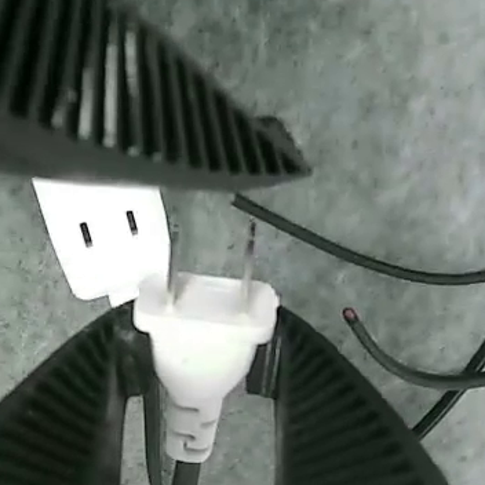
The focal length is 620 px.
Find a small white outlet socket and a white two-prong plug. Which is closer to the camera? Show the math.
Small white outlet socket: pixel (101, 236), depth ≈ 15.8 cm
White two-prong plug: pixel (204, 302), depth ≈ 11.1 cm
Compare the depths: 11.1 < 15.8
Answer: white two-prong plug
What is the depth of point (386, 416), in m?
0.09
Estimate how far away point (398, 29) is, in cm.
18.3
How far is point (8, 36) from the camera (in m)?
0.05
